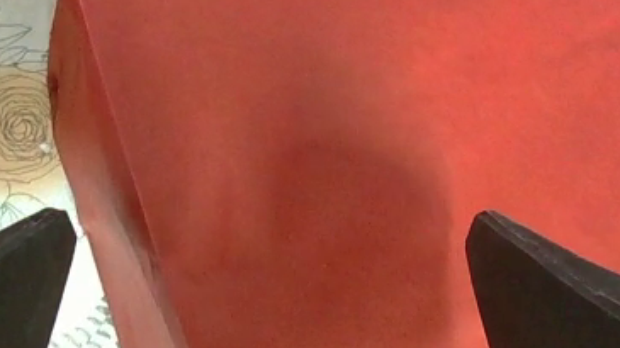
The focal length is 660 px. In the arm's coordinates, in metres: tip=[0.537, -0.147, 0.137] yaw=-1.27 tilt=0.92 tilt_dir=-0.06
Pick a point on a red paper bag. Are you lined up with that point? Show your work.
Red paper bag: pixel (298, 101)
Spot straight below the gripper: (268, 225)
Gap right in the picture ≈ 0.004 m
Gap up in the picture ≈ 0.028 m
Picture right, in the arm's axes = (cos(yaw), sin(yaw)) = (cos(-1.27), sin(-1.27)) = (0.296, -0.955)
Picture up, in the arm's axes = (-sin(yaw), cos(yaw)) = (0.955, 0.296)
Move = gap right × picture right + gap up × picture up = 0.004 × (0.296, -0.955) + 0.028 × (0.955, 0.296) = (0.028, 0.004) m
Target = tip + move = (0.537, -0.147) + (0.028, 0.004) = (0.565, -0.143) m
Length of the move = √(0.028² + 0.004²) = 0.028 m
Lined up (within 0.02 m)? 0.028 ≥ 0.02, so no
